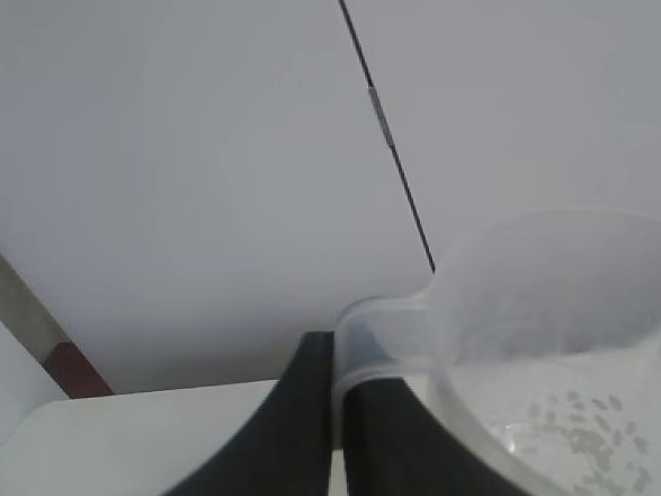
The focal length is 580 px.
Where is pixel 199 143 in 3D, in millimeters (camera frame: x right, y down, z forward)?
(-99, -79, 446)

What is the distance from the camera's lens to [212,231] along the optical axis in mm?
500

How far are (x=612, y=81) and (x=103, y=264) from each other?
17.67 inches

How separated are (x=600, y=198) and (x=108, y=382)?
0.551 m

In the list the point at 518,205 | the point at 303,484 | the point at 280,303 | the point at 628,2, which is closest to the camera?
the point at 303,484

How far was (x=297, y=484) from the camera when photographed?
2.69 inches

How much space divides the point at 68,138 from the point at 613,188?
413 millimetres

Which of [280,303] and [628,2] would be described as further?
[280,303]

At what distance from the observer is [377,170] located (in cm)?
43.2

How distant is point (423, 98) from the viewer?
39.0 cm

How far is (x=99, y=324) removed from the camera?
0.612 meters

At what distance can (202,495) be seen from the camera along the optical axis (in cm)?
6.6

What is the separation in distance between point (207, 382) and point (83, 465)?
160 millimetres

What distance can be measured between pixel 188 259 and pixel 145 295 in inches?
2.95

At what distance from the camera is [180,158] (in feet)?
1.503

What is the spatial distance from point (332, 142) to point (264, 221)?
9.8 cm

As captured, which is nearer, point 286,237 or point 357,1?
point 357,1

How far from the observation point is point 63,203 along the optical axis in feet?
1.679

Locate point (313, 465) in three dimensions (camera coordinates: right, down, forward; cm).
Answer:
(-0.2, 2.7, 7.4)

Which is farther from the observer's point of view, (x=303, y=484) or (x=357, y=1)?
(x=357, y=1)

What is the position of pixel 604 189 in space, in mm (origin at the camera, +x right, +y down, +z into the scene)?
(194, -41, 410)

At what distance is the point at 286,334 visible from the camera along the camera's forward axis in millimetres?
565

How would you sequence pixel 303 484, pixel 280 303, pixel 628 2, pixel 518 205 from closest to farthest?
pixel 303 484, pixel 628 2, pixel 518 205, pixel 280 303
